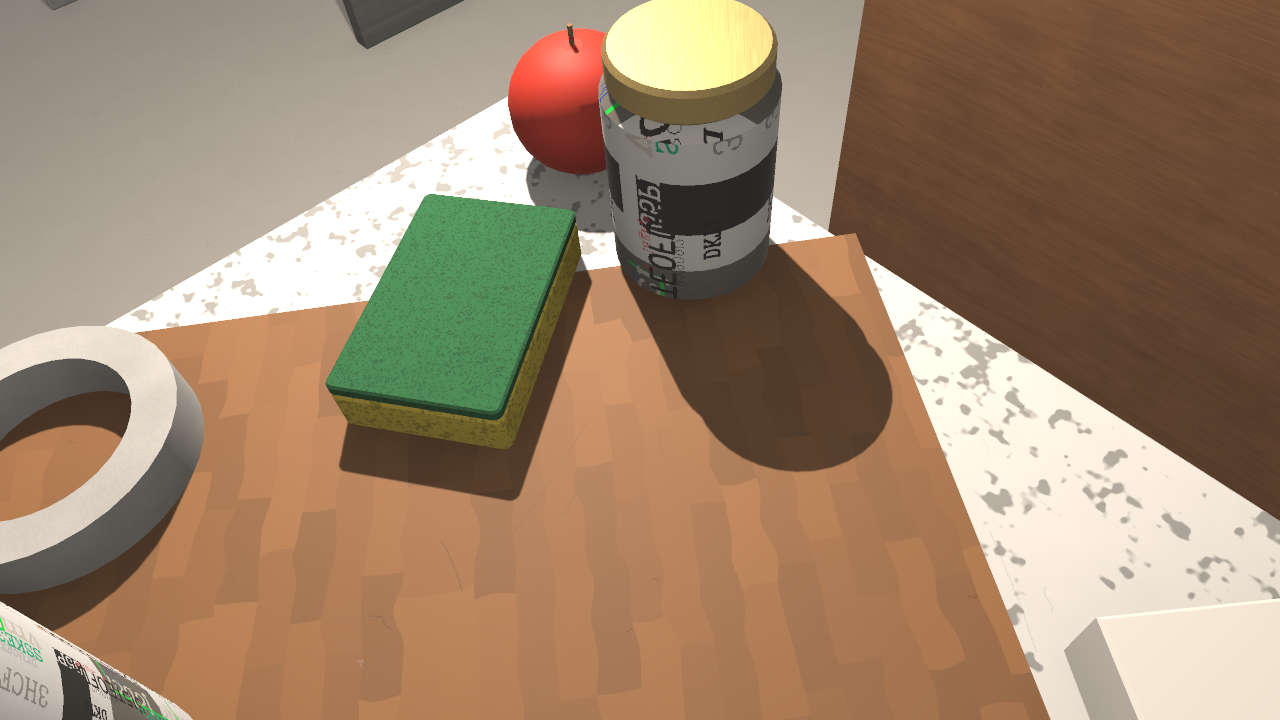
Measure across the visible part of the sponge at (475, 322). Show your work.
Actual span ~ 7.9 cm
Endpoints: (376, 286), (547, 348)
Span in pixels = sqrt((547 - 376)**2 + (348 - 286)**2) = 182 px
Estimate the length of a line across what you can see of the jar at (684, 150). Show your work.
Actual span ~ 6.7 cm
Endpoints: (605, 150), (776, 150)
Span in pixels = 776 - 605 = 171 px
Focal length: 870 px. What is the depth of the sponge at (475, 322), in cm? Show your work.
Distance = focal length * actual span / span in pixels = 870 * 7.9 / 182 = 37.8 cm
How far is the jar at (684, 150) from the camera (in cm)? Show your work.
Distance = focal length * actual span / span in pixels = 870 * 6.7 / 171 = 34.1 cm
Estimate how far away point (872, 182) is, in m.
0.835
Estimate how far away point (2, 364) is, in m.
0.367
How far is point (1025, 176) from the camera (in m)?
0.698
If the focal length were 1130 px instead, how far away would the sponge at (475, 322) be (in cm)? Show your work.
Distance = focal length * actual span / span in pixels = 1130 * 7.9 / 182 = 49.0 cm
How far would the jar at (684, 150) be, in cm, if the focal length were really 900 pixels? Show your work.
Distance = focal length * actual span / span in pixels = 900 * 6.7 / 171 = 35.3 cm
